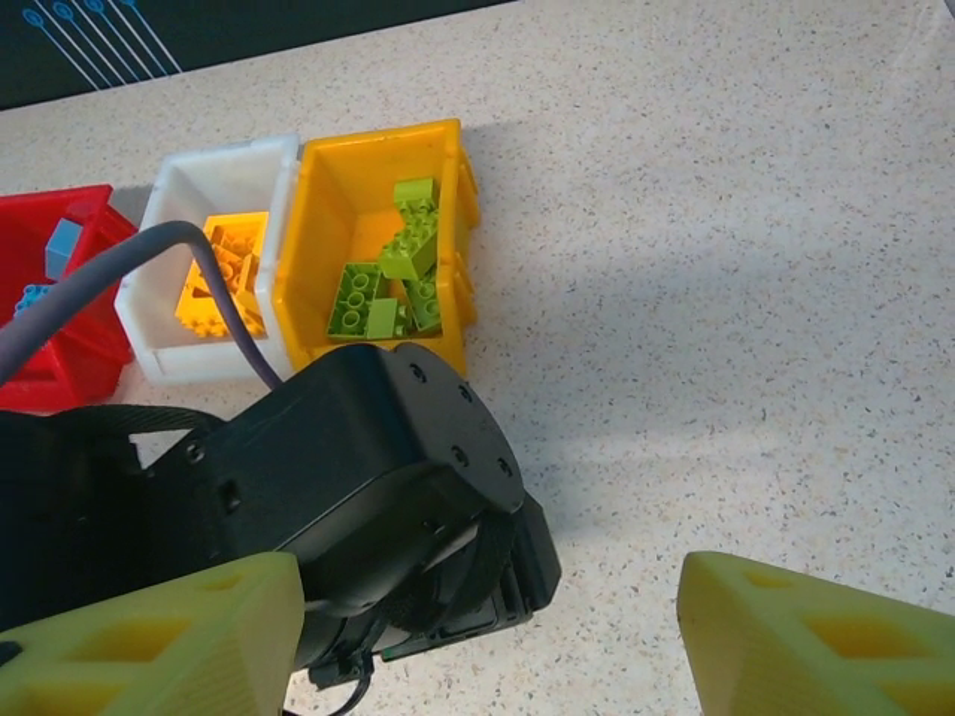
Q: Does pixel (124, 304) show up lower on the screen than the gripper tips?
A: no
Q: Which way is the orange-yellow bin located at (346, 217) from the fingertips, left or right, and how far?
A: left by 11.1 centimeters
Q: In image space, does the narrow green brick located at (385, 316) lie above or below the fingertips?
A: above
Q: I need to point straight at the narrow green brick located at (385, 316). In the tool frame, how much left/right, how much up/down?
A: left by 6.8 centimeters and down by 7.8 centimeters
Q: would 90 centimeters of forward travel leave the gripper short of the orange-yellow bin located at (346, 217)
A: no
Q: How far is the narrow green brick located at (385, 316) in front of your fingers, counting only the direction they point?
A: 31.1 centimeters
